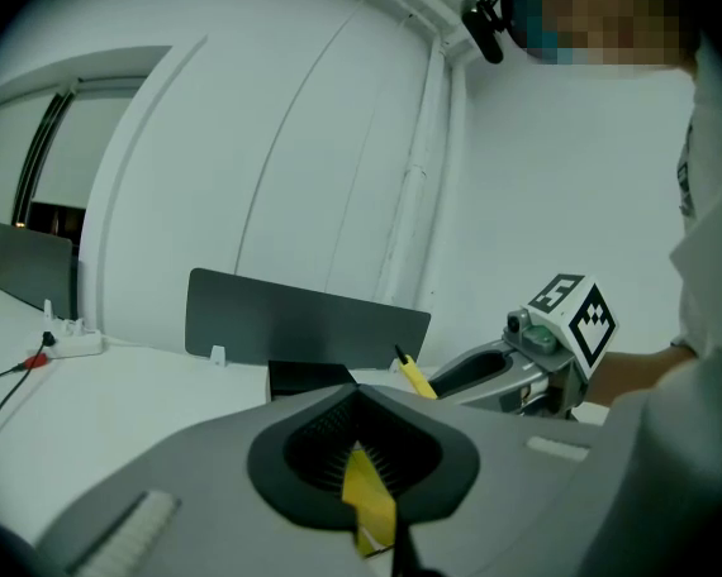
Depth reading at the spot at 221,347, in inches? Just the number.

16.6

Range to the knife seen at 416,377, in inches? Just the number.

6.2

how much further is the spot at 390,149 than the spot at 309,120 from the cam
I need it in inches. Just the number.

6.1

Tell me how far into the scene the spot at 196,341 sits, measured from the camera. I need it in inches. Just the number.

15.5

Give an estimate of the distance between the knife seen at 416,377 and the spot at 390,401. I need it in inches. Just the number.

3.2

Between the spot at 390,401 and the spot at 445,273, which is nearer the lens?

spot at 390,401

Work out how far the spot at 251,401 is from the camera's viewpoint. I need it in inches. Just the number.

13.7

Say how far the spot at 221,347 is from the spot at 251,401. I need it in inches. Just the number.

6.9

